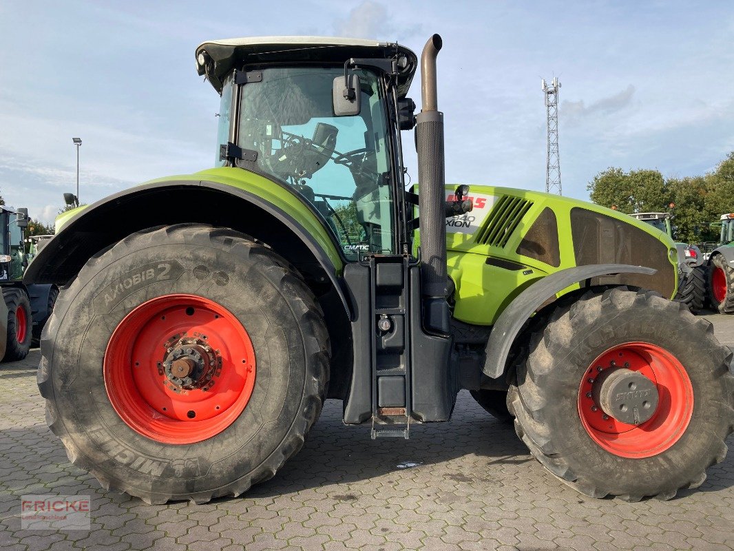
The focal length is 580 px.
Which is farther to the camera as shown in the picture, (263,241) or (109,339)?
(263,241)

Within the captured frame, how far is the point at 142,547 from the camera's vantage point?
2590mm

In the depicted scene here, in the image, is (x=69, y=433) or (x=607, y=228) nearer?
(x=69, y=433)

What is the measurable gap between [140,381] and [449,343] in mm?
1714

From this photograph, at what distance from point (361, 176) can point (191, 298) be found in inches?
48.3

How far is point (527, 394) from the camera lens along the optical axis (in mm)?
3166

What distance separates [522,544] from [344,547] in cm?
81

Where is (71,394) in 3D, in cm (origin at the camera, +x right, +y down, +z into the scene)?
(-152, 61, 297)

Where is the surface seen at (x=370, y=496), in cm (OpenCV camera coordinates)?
(2, 121, 317)

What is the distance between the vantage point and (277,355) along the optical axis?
9.78 feet

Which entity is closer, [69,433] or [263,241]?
[69,433]

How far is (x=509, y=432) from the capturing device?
4.41 metres

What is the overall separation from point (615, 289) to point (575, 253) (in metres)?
0.69

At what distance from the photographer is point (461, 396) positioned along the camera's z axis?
5691mm

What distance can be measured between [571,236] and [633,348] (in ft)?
3.04

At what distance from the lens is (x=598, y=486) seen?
3.06 metres

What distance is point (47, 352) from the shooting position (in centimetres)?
298

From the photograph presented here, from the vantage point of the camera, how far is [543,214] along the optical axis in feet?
12.7

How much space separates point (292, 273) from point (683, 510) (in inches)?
94.1

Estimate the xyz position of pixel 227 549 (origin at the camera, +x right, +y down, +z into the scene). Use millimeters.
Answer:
(-625, 1226, 2582)

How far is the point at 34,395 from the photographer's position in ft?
19.5
